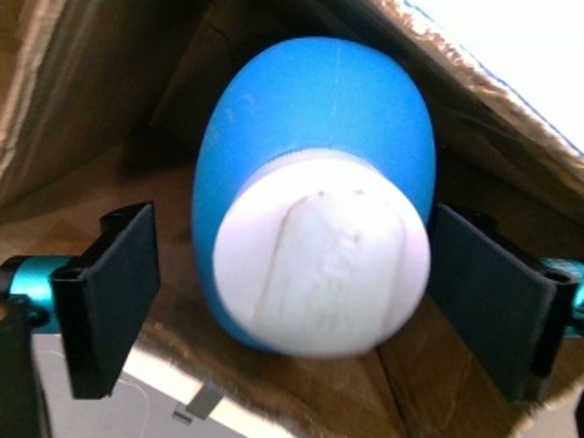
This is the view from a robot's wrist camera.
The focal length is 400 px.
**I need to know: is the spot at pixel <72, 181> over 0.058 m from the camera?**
Yes.

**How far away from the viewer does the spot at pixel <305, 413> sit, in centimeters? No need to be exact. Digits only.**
12

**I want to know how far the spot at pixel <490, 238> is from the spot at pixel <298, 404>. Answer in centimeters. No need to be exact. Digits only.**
7

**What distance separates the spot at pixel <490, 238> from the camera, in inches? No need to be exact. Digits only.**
3

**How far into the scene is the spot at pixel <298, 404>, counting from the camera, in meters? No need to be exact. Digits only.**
0.12

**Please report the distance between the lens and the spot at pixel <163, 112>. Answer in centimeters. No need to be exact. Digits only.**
23

